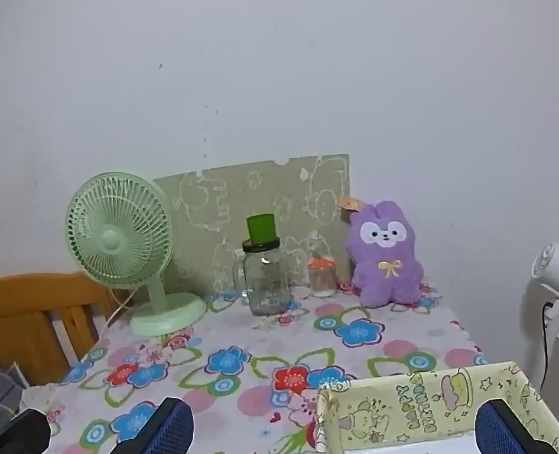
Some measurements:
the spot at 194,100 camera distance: 755 millimetres
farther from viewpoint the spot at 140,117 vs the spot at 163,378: The spot at 140,117
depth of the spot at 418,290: 655 millimetres
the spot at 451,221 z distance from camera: 758 millimetres
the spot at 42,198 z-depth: 828 millimetres
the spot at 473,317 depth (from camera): 799 millimetres
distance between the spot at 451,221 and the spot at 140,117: 741 millimetres
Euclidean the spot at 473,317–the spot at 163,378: 731 millimetres
